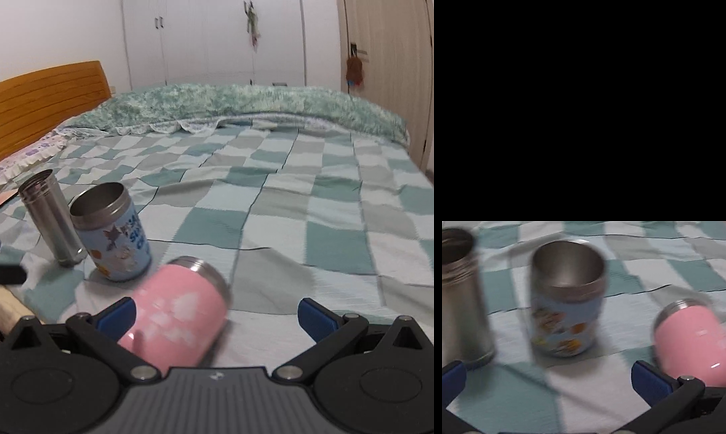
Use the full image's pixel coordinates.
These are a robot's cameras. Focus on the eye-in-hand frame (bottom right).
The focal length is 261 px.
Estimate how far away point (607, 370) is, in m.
0.277
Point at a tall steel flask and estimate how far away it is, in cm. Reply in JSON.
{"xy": [457, 297], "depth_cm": 21.3}
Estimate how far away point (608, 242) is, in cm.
52.5
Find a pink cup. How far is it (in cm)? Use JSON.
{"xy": [699, 341], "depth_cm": 21.3}
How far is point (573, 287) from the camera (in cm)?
22.4
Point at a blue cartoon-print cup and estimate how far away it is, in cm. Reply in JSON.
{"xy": [568, 307], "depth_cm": 23.6}
